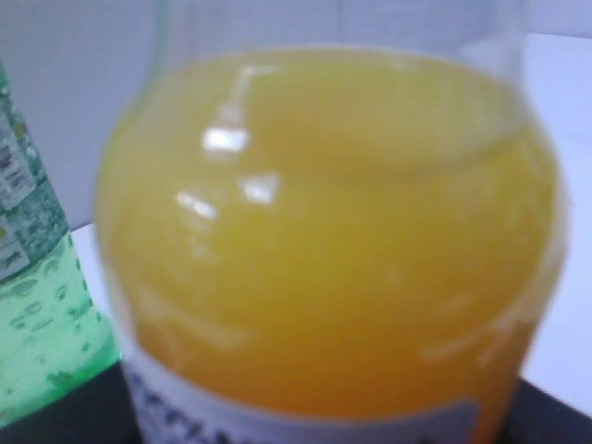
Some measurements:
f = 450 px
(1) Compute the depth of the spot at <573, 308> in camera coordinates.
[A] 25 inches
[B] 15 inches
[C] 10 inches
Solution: C
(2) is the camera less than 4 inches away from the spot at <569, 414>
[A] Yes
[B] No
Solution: A
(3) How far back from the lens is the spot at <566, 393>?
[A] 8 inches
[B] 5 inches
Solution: A
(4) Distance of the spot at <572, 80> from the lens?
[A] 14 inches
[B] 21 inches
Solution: B
